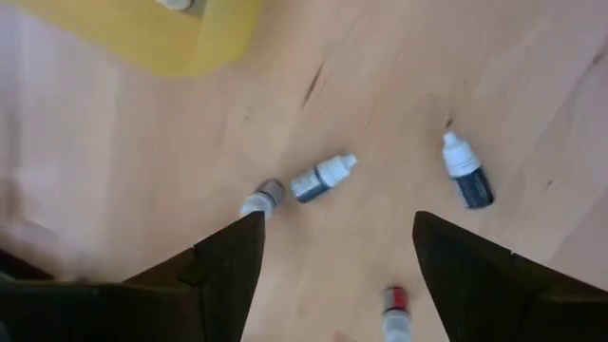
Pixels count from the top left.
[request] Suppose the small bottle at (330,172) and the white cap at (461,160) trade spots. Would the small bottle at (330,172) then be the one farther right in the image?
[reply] yes
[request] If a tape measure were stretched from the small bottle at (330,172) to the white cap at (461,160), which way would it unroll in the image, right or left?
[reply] right
